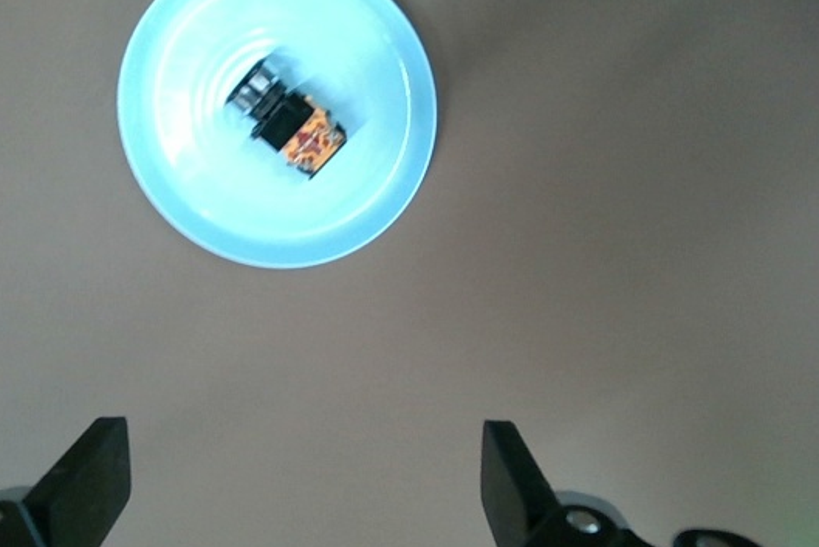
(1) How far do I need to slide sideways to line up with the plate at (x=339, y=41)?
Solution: 8 mm to the right
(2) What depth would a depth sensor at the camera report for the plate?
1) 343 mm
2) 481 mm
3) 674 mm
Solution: 1
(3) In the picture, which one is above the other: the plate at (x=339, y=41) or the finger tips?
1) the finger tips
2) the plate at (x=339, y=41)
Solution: 2
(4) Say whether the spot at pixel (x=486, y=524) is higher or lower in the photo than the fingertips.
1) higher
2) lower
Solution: 2
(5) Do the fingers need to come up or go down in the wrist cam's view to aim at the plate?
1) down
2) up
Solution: 2
